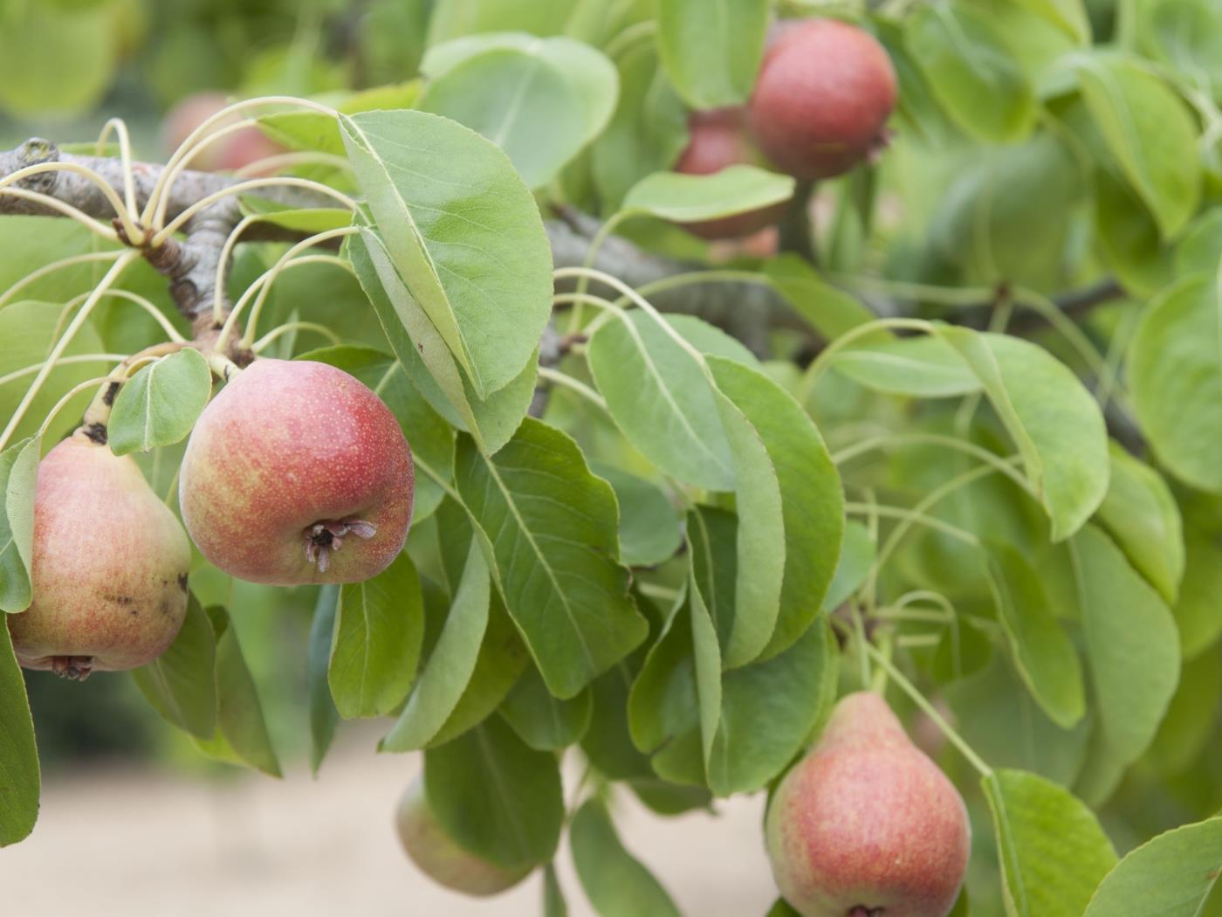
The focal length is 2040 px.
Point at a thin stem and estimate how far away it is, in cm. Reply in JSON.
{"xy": [243, 189], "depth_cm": 54.0}
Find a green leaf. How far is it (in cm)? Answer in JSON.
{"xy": [798, 501], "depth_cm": 54.9}
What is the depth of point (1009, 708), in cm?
68.9
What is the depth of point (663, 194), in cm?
63.4
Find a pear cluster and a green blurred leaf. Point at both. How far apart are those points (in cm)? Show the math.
Pear cluster: pixel (797, 113), depth ≈ 68.4 cm
Green blurred leaf: pixel (458, 237), depth ≈ 50.2 cm
Gap across the image ≈ 11.7 cm
Depth gap = 68.4 - 50.2 = 18.2 cm
Distance = √(gap across the image² + depth gap²) = √(11.7² + 18.2²) = 21.6 cm
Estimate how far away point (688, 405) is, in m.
0.572
